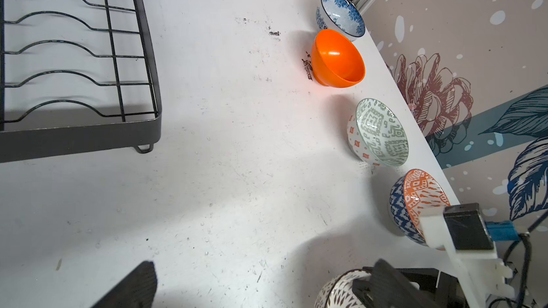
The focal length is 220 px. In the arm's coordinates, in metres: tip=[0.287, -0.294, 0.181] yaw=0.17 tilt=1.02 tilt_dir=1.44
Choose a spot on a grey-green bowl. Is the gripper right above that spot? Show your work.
Grey-green bowl: at (379, 132)
Where the gripper would land: (190, 267)
Gap right in the picture: about 0.313 m
Gap up in the picture: about 0.212 m
Picture right, in the arm's axes = (cos(yaw), sin(yaw)) = (cos(0.17), sin(0.17)) = (0.986, 0.169)
Picture up, in the arm's axes = (-sin(yaw), cos(yaw)) = (-0.169, 0.986)
Move = gap right * picture right + gap up * picture up = 0.313 * (0.986, 0.169) + 0.212 * (-0.169, 0.986) = (0.273, 0.262) m
Target = tip + move = (0.287, -0.294) + (0.273, 0.262) = (0.560, -0.032) m
Length of the move = sqrt(0.273^2 + 0.262^2) = 0.378 m
Lined up (within 0.02 m)? 0.378 >= 0.02, so no
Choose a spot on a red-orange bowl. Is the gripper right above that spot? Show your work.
Red-orange bowl: at (418, 200)
Where the gripper would land: (190, 267)
Gap right in the picture: about 0.365 m
Gap up in the picture: about 0.096 m
Picture right, in the arm's axes = (cos(yaw), sin(yaw)) = (cos(0.17), sin(0.17)) = (0.986, 0.169)
Picture up, in the arm's axes = (-sin(yaw), cos(yaw)) = (-0.169, 0.986)
Move = gap right * picture right + gap up * picture up = 0.365 * (0.986, 0.169) + 0.096 * (-0.169, 0.986) = (0.344, 0.156) m
Target = tip + move = (0.287, -0.294) + (0.344, 0.156) = (0.631, -0.138) m
Length of the move = sqrt(0.344^2 + 0.156^2) = 0.378 m
Lined up (within 0.02 m)? 0.378 >= 0.02, so no
